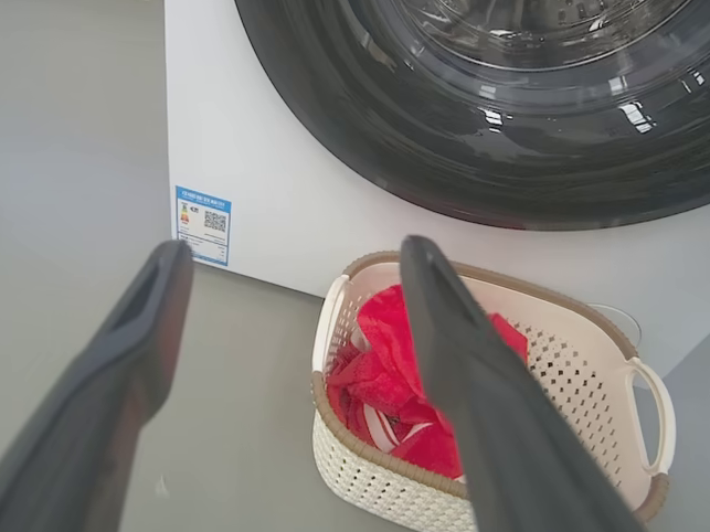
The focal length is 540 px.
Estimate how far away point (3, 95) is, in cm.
84.2
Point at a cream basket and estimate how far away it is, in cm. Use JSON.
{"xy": [571, 376], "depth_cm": 59.4}
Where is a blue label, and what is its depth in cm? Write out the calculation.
Position in the image: (202, 225)
Endpoints: (176, 225), (229, 228)
Size in pixels = √((229 - 176)² + (228 - 225)²) = 53 px
Real size ≈ 6.5 cm
Depth = focal length × real size / size in pixels = 540 × 6.5 / 53 = 66.2 cm
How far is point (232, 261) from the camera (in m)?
0.659
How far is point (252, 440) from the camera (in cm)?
53.4
